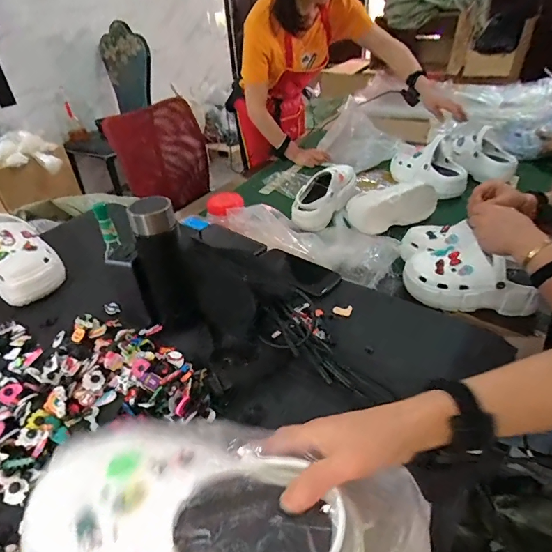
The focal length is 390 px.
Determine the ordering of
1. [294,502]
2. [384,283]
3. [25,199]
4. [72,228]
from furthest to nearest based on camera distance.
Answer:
[25,199] > [72,228] > [384,283] > [294,502]

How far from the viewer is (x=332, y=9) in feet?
4.315

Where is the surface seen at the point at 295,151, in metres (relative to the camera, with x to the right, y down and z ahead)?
(0.070, -0.438, 1.400)

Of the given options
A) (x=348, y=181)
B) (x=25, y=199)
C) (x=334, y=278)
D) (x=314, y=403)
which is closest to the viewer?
(x=314, y=403)

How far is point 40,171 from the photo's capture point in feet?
7.301

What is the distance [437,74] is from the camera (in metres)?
1.639

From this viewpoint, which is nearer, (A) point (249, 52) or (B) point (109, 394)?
(B) point (109, 394)

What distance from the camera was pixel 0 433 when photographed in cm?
47.3

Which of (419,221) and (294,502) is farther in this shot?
(419,221)

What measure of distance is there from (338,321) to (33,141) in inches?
94.18

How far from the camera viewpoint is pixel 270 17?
48.81 inches

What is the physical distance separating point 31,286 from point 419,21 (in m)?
1.974

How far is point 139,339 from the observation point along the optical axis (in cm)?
59.8

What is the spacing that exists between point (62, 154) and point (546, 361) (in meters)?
2.677

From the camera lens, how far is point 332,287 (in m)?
0.658

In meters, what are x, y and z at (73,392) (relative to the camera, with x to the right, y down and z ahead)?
(-0.269, 0.154, 0.518)

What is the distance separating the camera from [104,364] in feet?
1.813

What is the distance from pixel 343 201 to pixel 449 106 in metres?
0.417

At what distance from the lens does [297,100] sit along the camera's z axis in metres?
1.547

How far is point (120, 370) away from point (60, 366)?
0.091 meters

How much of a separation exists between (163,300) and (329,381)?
0.260m

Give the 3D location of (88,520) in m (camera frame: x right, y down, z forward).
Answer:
(-0.127, 0.166, 0.262)

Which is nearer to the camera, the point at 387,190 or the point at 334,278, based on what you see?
the point at 334,278
